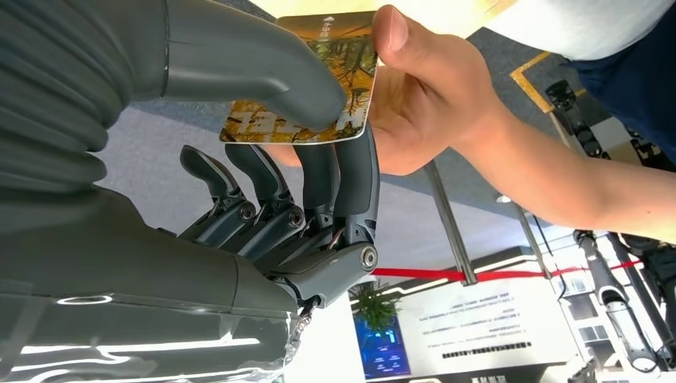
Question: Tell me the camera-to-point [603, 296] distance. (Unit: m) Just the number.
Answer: 1.50

